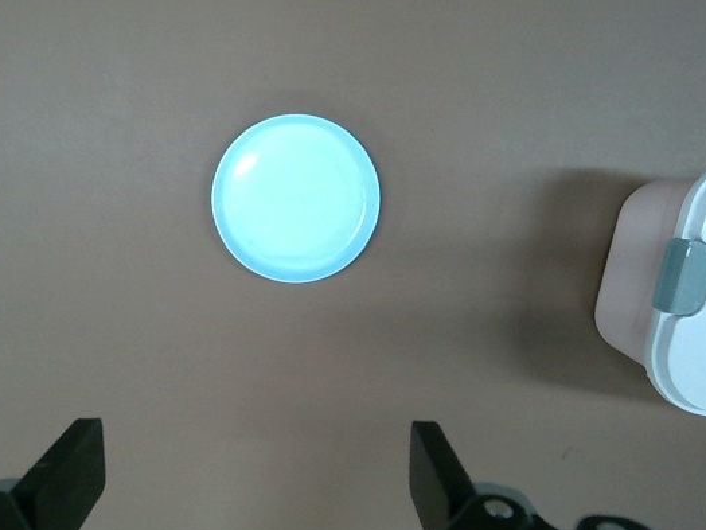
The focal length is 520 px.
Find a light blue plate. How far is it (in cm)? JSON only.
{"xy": [295, 199], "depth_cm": 58.9}
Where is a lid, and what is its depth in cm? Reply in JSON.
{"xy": [681, 358], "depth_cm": 45.3}
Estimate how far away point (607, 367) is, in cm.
61.6
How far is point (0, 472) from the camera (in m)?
0.639
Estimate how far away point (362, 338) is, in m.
0.614
